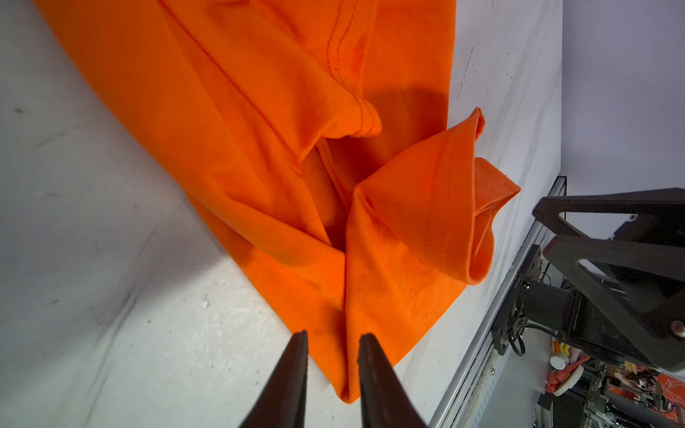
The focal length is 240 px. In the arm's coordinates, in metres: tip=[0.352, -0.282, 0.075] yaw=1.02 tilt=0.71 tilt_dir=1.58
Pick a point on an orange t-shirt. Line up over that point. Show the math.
Orange t-shirt: at (255, 91)
Where the gripper would land: (283, 296)
Offset right in the image ≈ -0.017 m
Offset up in the image ≈ 0.098 m
Image right, in the arm's axes = (cos(yaw), sin(yaw)) = (cos(1.02), sin(1.02)) = (0.523, 0.852)
Image up, in the arm's axes = (-sin(yaw), cos(yaw)) = (-0.852, 0.523)
Move = offset right × image right + offset up × image up = -0.017 × (0.523, 0.852) + 0.098 × (-0.852, 0.523) = (-0.092, 0.037) m
New position = tip + move = (0.352, -0.282) + (-0.092, 0.037) = (0.260, -0.245) m
Length of the move = √((-0.092)² + 0.037²) = 0.099 m
Already lined up (within 0.02 m)? 0.099 ≥ 0.02, so no
